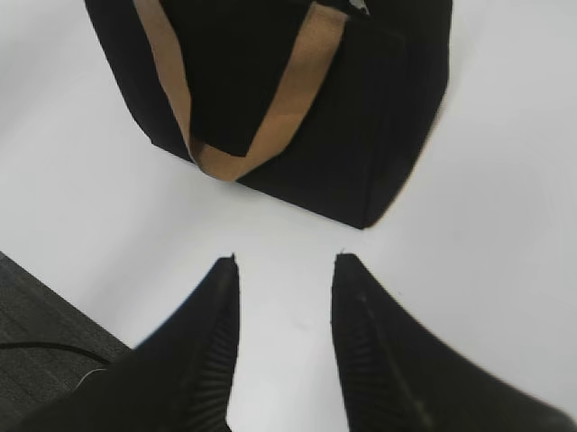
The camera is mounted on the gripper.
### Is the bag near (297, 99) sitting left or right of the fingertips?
Easy: right.

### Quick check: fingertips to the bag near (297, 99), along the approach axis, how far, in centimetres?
19.8 cm from the fingertips.

